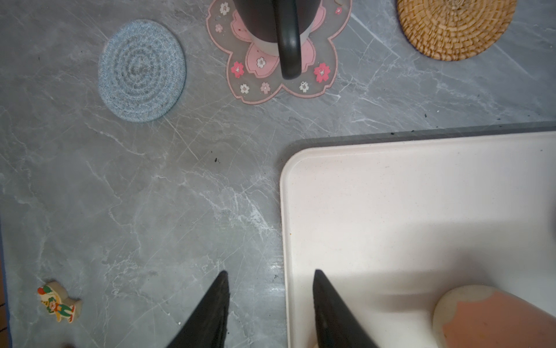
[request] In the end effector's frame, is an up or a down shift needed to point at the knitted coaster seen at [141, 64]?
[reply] For pointing at the knitted coaster seen at [141, 64], the required vertical shift in the end effector's frame is up.
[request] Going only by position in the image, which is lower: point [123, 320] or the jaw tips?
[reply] In the image, point [123, 320] appears lower than the jaw tips.
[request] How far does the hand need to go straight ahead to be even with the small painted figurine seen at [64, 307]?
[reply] 8.4 centimetres ahead.
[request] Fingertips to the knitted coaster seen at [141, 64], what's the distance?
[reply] Close to 25.3 centimetres.
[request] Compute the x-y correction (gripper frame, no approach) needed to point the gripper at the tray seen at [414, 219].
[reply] To line the gripper up with the tray seen at [414, 219] in its own frame, it should move 15.0 centimetres right and 4.5 centimetres down.
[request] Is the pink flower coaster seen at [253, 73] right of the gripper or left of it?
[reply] Easy: left.
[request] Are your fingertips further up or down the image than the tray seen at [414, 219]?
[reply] The fingertips are further down in the image.
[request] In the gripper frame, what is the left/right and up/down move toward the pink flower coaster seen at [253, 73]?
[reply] To center the pink flower coaster seen at [253, 73] on the tool axis, the gripper moves 1.6 centimetres left and 8.1 centimetres up.
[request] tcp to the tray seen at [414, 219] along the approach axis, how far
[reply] 9.6 centimetres ahead.
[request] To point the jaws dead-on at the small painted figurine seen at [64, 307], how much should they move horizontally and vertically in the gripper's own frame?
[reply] Move the gripper 25.0 centimetres left and 15.9 centimetres down.
